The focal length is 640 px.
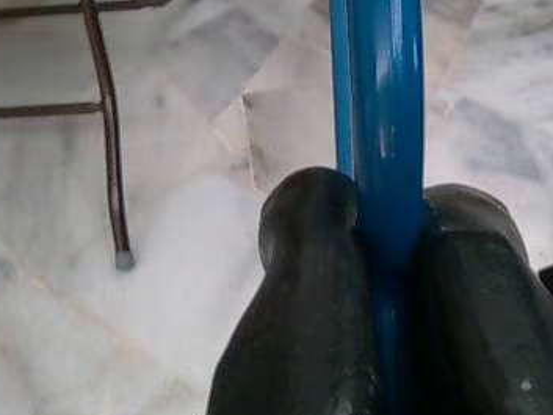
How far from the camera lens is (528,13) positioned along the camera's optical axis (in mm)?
1085

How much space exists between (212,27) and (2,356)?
651 mm

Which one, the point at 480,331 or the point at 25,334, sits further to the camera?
the point at 25,334

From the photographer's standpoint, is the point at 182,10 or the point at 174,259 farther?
the point at 182,10

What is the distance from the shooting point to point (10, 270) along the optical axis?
94.0 cm

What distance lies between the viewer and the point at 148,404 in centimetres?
80.4

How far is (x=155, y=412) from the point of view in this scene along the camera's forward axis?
0.798 m

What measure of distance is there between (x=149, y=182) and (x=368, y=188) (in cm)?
93.6

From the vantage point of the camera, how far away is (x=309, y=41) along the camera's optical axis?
1116mm

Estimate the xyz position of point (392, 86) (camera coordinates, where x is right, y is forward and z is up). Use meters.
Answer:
(0.014, 0.074, 0.014)

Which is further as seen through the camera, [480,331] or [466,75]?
[466,75]

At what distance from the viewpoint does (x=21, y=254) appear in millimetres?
950

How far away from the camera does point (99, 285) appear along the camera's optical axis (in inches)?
35.53

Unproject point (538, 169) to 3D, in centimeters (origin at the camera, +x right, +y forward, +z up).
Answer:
(38.4, 90.2, 5.5)

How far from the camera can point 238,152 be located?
3.276ft

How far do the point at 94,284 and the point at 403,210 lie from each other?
875 mm

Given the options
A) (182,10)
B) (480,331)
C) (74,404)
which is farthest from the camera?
(182,10)

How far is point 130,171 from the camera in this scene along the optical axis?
1006mm

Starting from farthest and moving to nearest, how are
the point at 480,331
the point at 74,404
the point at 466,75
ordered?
the point at 466,75 → the point at 74,404 → the point at 480,331

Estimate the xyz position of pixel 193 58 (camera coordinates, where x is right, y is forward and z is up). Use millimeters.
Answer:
(-146, 1134, 264)

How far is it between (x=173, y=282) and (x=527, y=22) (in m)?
0.745

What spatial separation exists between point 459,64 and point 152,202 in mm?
546

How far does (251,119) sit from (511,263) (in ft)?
3.207
